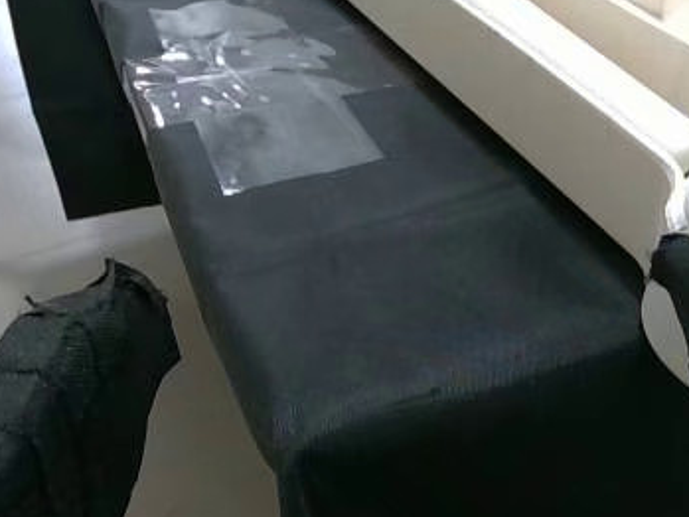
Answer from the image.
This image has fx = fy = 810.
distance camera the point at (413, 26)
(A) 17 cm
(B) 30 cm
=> B
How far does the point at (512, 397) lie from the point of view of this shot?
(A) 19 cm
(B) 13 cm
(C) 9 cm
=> A
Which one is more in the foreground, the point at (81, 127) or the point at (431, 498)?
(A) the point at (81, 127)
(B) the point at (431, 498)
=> B
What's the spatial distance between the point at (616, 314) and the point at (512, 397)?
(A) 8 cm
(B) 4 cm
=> B
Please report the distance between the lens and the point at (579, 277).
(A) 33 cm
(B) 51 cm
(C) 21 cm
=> C
